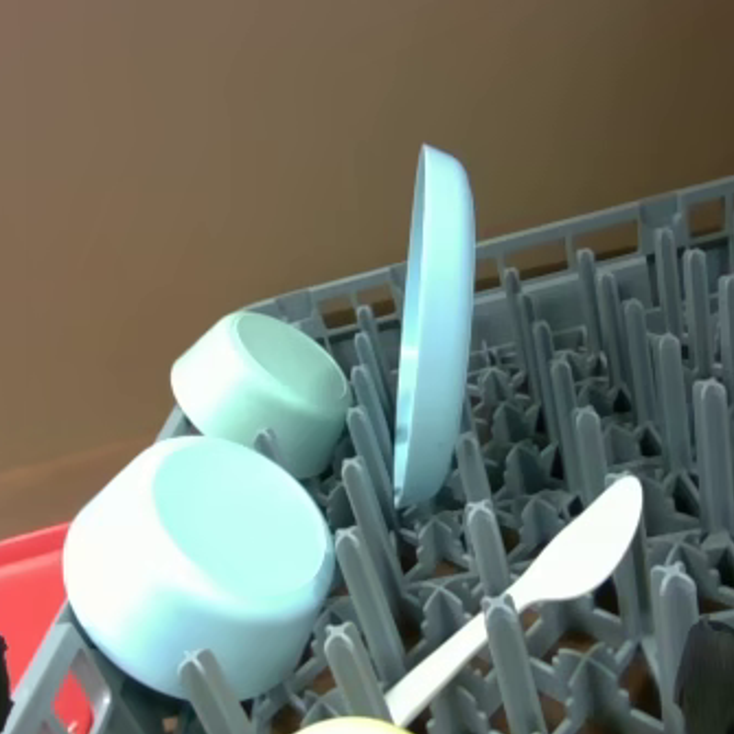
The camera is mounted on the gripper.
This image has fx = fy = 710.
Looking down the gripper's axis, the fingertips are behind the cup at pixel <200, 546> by 6 inches.
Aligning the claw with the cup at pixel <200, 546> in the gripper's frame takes 2 inches left and 4 inches down.
